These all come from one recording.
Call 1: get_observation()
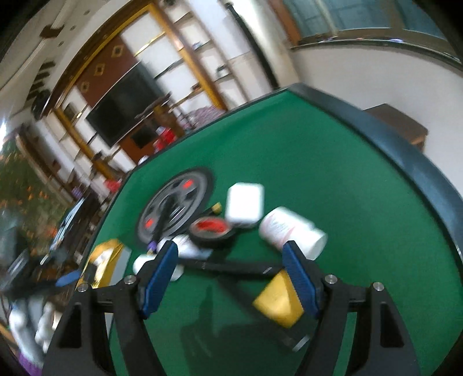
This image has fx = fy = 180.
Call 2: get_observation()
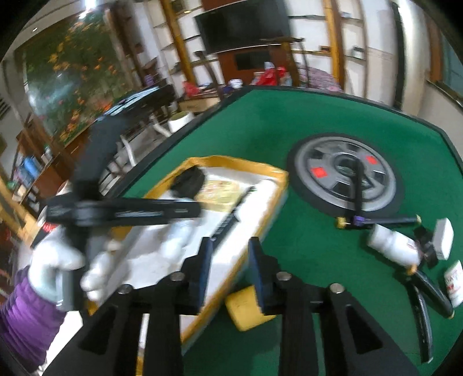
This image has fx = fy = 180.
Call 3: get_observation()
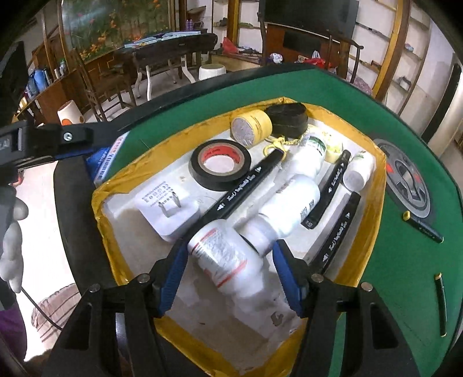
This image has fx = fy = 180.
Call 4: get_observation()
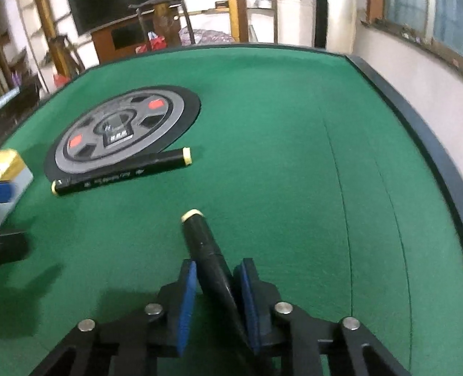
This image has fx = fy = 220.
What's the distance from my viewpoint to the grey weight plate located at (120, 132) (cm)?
24.6

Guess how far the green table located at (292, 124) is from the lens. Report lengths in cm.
23.2

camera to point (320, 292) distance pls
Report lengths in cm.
11.5

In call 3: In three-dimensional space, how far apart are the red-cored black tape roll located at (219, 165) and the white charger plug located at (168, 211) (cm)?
8.6

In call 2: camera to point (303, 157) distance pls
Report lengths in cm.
29.1

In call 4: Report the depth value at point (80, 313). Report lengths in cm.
10.7

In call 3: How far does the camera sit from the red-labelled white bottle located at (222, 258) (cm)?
10.7

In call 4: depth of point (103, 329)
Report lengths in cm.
5.8

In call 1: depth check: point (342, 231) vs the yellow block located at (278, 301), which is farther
point (342, 231)

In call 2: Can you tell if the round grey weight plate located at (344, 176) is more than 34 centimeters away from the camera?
no

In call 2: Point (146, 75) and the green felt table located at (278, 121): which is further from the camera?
point (146, 75)

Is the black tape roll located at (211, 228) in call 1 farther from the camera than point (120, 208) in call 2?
yes

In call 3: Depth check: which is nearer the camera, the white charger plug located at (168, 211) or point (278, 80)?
white charger plug located at (168, 211)

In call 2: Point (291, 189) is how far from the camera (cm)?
25.0

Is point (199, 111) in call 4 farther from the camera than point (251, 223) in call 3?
yes

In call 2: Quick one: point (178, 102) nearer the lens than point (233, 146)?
no

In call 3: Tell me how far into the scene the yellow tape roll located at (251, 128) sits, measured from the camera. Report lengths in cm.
19.4

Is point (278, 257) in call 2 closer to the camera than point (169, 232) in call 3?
no

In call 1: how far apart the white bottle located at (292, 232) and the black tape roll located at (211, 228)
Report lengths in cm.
9.3

